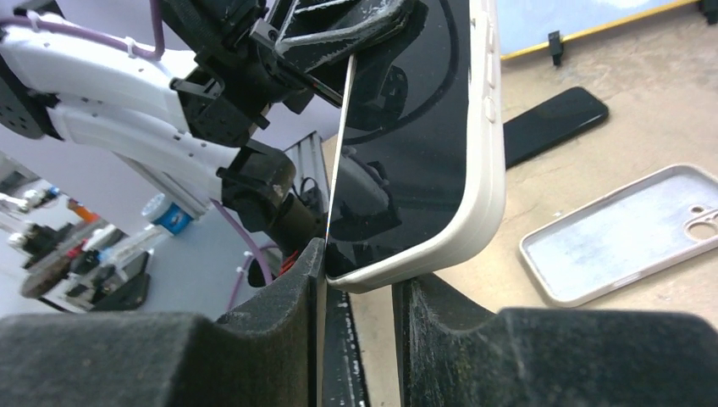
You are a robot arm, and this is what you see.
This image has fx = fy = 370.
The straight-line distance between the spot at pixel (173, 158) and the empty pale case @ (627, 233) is 44.6 centimeters.
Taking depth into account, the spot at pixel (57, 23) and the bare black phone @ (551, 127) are 50.3 centimeters apart.
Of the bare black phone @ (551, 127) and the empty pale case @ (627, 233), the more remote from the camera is the bare black phone.
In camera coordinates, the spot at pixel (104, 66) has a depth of 32.5 centimeters.
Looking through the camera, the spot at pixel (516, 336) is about 3.4 centimeters away.
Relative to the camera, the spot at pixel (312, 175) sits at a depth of 63.2 centimeters.
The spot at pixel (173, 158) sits 40.6 centimeters from the camera.
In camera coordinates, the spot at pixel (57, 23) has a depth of 33.8 centimeters.
